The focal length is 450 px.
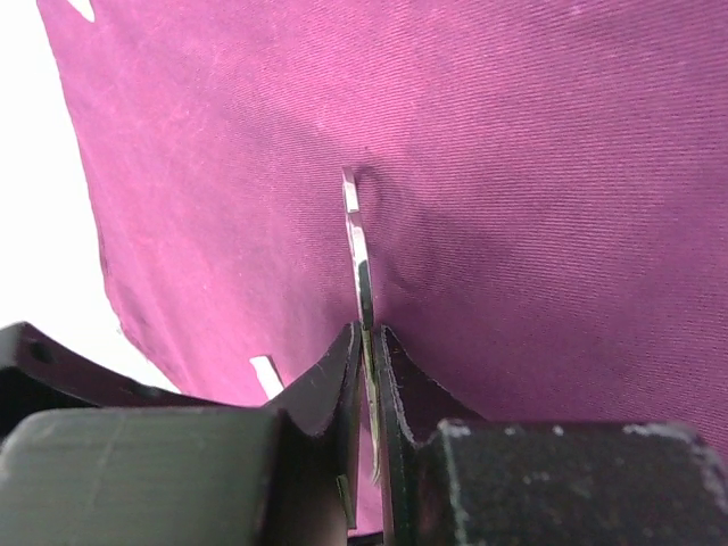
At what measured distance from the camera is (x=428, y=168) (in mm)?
109

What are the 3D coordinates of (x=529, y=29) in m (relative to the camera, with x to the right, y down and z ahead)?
(0.029, -0.046, 0.081)

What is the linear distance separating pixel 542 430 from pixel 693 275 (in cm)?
6.3

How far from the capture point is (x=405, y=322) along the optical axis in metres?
0.136

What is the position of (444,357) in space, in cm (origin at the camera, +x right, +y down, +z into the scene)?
(2.1, 2.2, 12.9)

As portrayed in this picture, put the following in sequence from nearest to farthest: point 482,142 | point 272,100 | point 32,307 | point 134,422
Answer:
point 134,422
point 482,142
point 272,100
point 32,307

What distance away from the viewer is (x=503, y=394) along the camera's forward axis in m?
0.118

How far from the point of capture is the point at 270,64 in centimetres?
13.8

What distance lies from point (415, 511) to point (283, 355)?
0.161 metres

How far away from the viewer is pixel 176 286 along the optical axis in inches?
11.19

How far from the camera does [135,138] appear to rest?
0.802ft

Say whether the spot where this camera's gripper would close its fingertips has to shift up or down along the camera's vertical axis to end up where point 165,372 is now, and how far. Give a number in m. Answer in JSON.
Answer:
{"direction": "down", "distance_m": 0.059}

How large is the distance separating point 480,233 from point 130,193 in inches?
10.24

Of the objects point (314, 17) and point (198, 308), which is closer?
point (314, 17)

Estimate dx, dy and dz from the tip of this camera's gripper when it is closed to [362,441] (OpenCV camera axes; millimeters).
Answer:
(-3, 46, 28)

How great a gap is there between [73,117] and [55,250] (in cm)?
16.9

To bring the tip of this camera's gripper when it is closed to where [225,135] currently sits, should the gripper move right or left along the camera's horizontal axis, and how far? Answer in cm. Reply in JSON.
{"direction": "left", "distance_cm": 5.6}

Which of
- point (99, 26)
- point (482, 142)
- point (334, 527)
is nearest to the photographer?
point (334, 527)

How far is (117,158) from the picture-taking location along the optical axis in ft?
0.921

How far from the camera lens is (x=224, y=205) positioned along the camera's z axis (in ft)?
0.644

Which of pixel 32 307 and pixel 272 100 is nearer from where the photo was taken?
pixel 272 100

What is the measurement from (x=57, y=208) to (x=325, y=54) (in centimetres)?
39.9

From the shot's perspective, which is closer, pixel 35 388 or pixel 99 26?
pixel 35 388

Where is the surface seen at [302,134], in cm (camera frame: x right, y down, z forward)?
(-2.2, -4.5, 14.0)

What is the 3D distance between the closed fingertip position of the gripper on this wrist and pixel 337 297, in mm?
18

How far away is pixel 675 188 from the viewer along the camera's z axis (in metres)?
0.074
